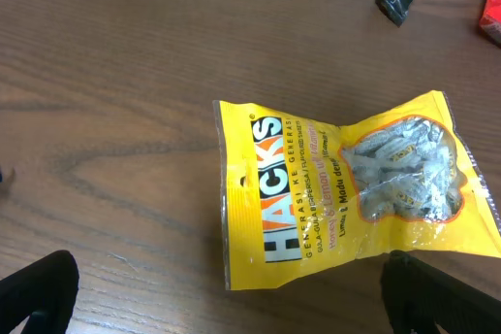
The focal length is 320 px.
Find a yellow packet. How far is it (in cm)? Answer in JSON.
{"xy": [341, 194], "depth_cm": 17.6}
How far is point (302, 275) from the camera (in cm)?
16.9
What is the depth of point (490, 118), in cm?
24.2
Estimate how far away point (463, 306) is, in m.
0.064
